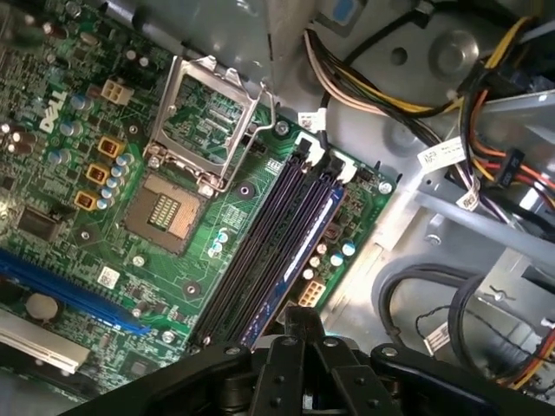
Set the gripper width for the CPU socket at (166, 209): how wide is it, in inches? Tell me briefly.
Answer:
Measured across, the CPU socket at (166, 209) comes to 1.6 in.
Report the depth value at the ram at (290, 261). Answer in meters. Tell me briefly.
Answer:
Seen from the camera, the ram at (290, 261) lies at a depth of 0.206 m.
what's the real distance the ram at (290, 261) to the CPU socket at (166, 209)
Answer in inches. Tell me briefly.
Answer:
Between the ram at (290, 261) and the CPU socket at (166, 209), the distance is 3.3 in.
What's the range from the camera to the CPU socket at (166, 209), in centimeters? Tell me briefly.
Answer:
Looking through the camera, the CPU socket at (166, 209) is about 21.3 cm away.
